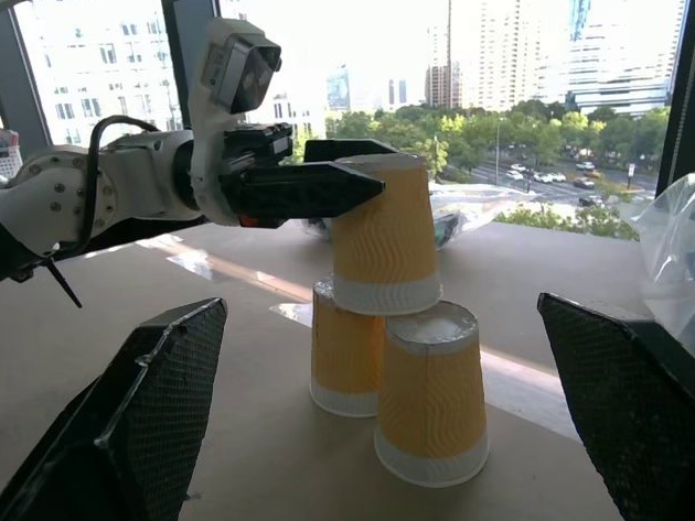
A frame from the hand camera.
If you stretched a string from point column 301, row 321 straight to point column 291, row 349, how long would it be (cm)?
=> approximately 5.1 cm
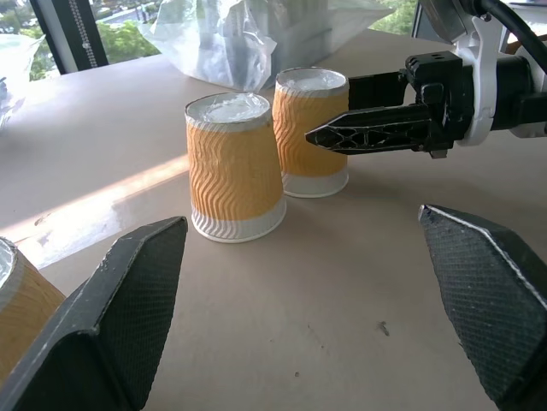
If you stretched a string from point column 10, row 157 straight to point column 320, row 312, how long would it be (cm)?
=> approximately 36.8 cm
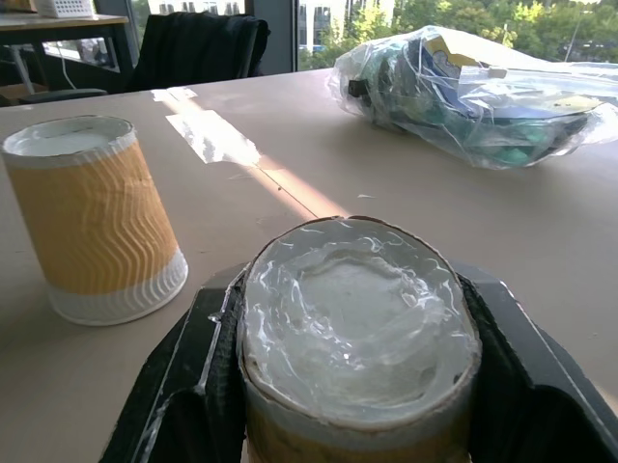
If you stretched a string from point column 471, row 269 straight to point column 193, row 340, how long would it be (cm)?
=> approximately 5.8 cm
